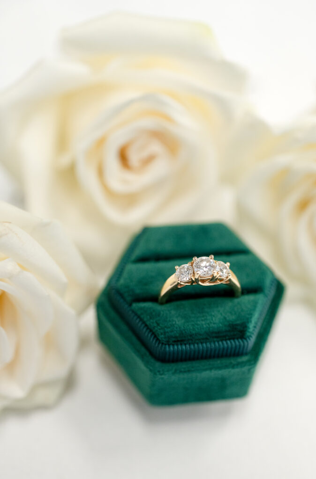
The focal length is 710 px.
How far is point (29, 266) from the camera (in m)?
0.175
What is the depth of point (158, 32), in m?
0.211
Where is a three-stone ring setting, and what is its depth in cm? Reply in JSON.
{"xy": [200, 276], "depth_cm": 18.9}
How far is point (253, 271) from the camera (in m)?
0.205
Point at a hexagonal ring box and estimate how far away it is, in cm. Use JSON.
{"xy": [191, 316], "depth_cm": 18.9}
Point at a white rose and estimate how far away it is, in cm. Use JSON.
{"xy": [286, 204], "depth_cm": 21.7}
